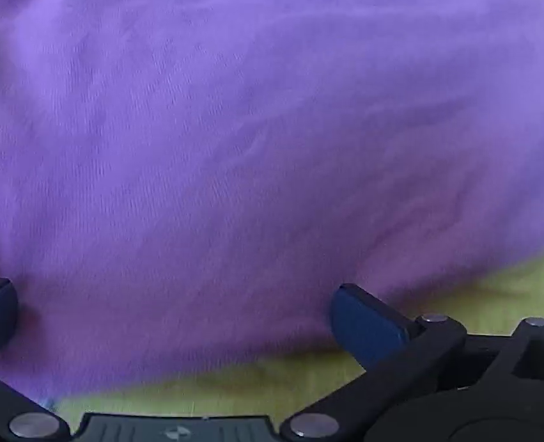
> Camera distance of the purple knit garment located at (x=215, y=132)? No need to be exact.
7 inches or so.
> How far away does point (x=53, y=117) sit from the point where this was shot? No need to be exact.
The depth is 7 inches.
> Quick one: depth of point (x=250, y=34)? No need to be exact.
It's roughly 9 inches from the lens.
